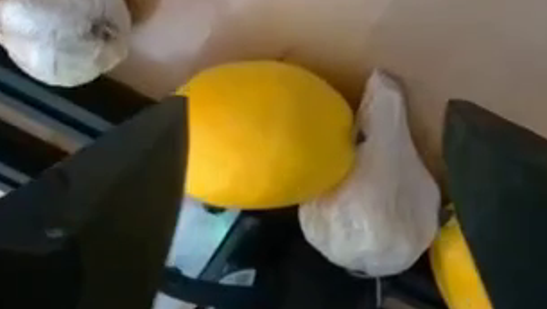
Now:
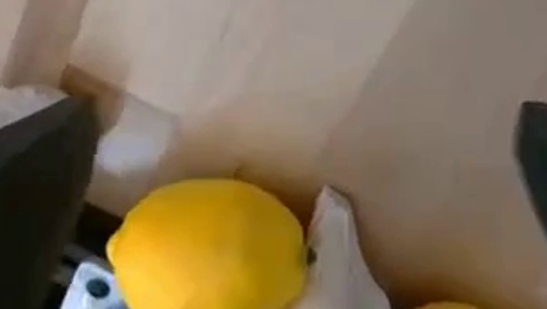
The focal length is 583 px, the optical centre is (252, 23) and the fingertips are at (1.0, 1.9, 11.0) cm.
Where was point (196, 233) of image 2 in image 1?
[244, 115]
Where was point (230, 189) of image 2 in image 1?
[277, 73]
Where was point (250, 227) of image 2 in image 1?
[298, 106]
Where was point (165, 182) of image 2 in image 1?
[212, 64]
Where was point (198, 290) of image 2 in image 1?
[245, 168]
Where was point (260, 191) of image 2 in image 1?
[309, 74]
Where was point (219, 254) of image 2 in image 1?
[267, 135]
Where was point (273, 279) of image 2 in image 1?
[320, 160]
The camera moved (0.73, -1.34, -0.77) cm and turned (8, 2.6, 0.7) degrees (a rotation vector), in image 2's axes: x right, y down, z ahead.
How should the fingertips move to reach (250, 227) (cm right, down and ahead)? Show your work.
Match in image 1: (298, 106)
Lens distortion: small
Without the rotation = (298, 106) rotated by (-8, -2.6, -0.7) degrees = (274, 191)
Disparity in y = 191 - 227 = -36 px
Pixels from centre = 191 - 23 = 168 px
Depth = (focal length × move down - pixels from centre × move ahead) / disparity = (583 × (-1.34) - 168 × (-0.77)) / (-36) = (-781.22 - (-129.36)) / (-36) = -651.86 / (-36) = 18.1 cm
Right of the camera = (x - centre x) × depth / focal length = (250 - 252) × 18.1 / 583 = -0.1 cm
Down from the camera = (y - centre y) × depth / focal length = (227 - 23) × 18.1 / 583 = 6.3 cm
Offset = (right, down, depth) - fingertips = (-0.1, 6.3, 18.1) - (1.0, 1.9, 11.0) = (-1.1, 4.4, 7.1) cm
Between the fingers? no
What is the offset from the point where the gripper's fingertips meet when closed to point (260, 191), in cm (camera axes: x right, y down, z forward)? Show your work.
Match in image 1: (309, 74)
Lens distortion: small
Without the rotation = (309, 74) rotated by (-8, -2.6, -0.7) degrees = (284, 157)
Disparity in y = 157 - 191 = -34 px
Pixels from centre = 157 - 23 = 134 px
Depth = (focal length × move down - pixels from centre × move ahead) / disparity = (583 × (-1.34) - 134 × (-0.77)) / (-34) = (-781.22 - (-103.18)) / (-34) = -678.04 / (-34) = 19.9 cm
Right of the camera = (x - centre x) × depth / focal length = (260 - 252) × 19.9 / 583 = 0.3 cm
Down from the camera = (y - centre y) × depth / focal length = (191 - 23) × 19.9 / 583 = 5.7 cm
Offset = (right, down, depth) - fingertips = (0.3, 5.7, 19.9) - (1.0, 1.9, 11.0) = (-0.7, 3.8, 8.9) cm
Between the fingers? no
